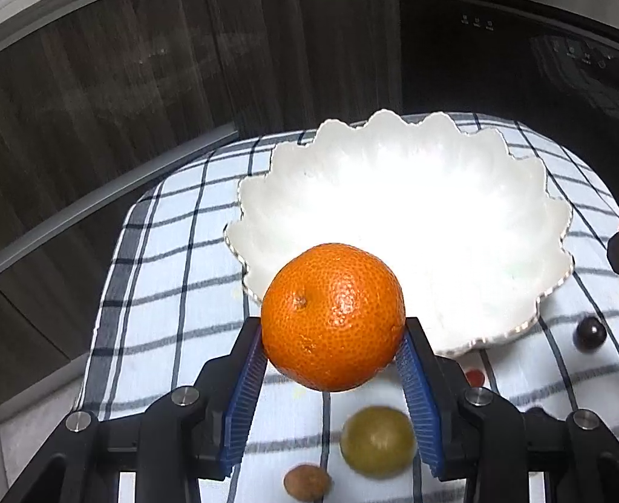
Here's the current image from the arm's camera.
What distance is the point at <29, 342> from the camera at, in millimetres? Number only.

651

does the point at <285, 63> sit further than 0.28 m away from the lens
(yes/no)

Yes

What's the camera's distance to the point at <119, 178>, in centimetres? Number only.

60.7

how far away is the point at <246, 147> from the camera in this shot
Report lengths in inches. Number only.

19.6

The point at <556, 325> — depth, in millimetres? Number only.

252

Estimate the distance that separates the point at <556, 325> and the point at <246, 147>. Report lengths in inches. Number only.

17.0

